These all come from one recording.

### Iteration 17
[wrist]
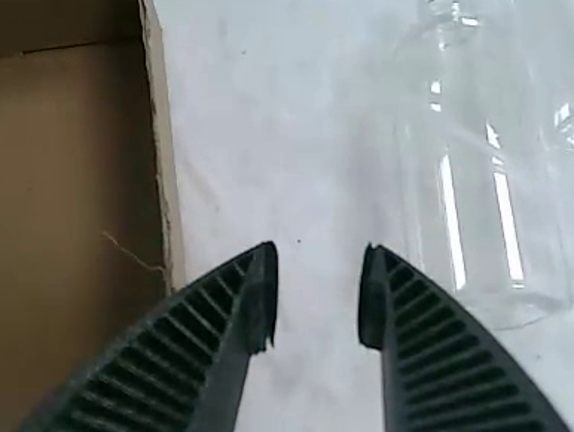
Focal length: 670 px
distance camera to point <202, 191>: 23.6 cm
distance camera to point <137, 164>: 24.2 cm

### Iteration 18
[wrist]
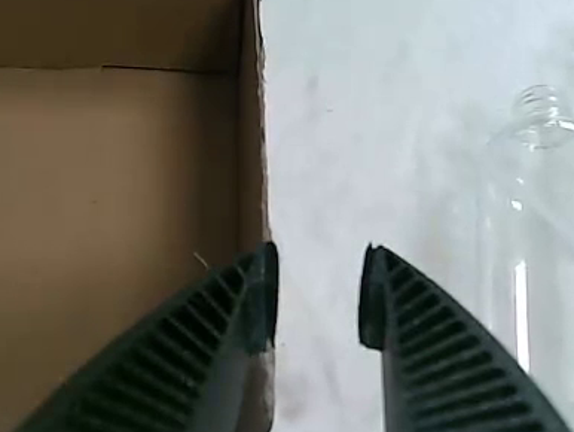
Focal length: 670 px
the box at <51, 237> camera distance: 22.2 cm
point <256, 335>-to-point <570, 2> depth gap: 19.6 cm
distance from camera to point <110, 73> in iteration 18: 26.2 cm
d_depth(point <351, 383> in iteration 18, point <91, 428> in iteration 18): 11.3 cm
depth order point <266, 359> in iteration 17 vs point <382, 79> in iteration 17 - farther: Point <382, 79> in iteration 17
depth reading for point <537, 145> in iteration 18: 26.8 cm
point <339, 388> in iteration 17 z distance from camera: 20.4 cm
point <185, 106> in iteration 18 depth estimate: 25.7 cm
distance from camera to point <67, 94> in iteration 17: 25.6 cm
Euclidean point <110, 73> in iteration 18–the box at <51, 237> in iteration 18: 7.4 cm
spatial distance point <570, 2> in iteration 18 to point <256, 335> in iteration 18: 27.6 cm
